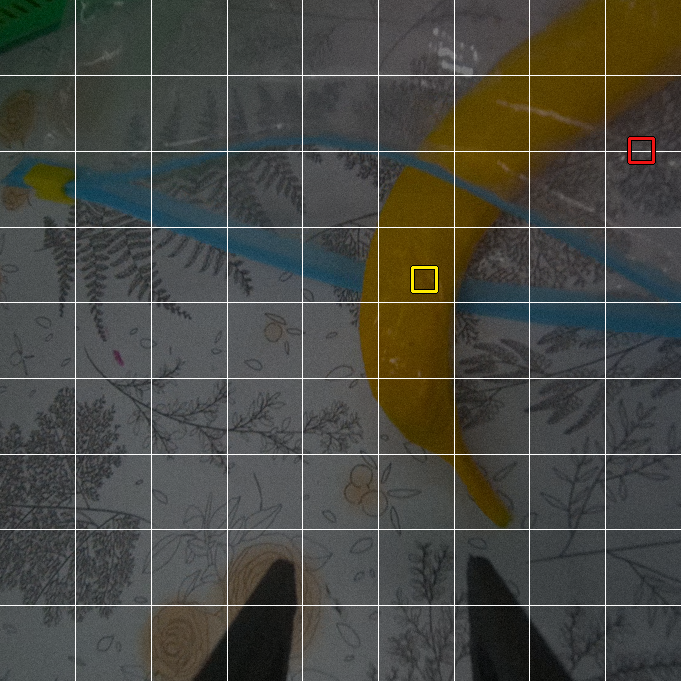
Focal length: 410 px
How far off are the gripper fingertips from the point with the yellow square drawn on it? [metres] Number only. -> 0.084
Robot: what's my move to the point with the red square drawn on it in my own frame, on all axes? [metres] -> right 0.090, up 0.080, forward 0.093
